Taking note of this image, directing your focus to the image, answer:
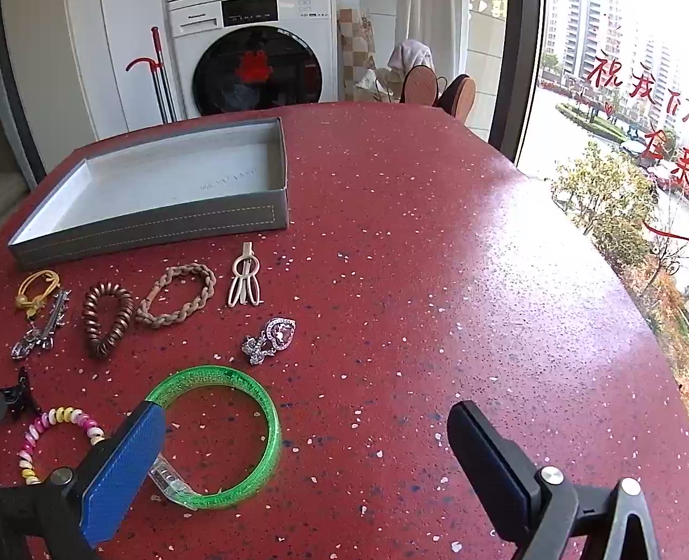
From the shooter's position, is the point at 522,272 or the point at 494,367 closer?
the point at 494,367

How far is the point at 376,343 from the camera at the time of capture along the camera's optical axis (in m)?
0.192

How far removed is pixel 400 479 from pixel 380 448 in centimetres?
1.9

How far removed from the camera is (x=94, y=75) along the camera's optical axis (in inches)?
29.30

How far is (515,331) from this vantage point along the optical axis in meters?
0.203

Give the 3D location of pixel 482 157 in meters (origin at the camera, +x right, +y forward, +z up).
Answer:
(0.192, 0.414, 0.171)

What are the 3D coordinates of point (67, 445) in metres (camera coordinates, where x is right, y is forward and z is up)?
(-0.156, 0.123, -0.092)

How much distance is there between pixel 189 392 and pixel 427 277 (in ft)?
0.567

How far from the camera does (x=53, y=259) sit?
231 millimetres

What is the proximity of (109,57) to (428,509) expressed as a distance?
152.4 cm

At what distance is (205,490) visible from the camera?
124 millimetres

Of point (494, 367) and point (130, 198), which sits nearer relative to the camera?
point (494, 367)

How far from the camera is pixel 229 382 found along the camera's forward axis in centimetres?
16.1

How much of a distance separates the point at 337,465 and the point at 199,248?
0.194 meters

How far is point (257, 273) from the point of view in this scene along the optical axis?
231mm

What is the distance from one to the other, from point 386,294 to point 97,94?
1221mm

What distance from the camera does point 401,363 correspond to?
183 mm

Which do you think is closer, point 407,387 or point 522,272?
point 407,387

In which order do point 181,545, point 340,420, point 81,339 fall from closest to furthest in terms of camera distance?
point 181,545 < point 340,420 < point 81,339

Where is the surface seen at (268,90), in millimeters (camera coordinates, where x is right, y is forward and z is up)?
(-269, 1121, 740)

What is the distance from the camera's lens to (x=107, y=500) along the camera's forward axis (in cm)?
5.3

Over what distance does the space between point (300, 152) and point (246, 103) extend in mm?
978

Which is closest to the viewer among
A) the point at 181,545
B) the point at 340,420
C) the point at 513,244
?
the point at 181,545
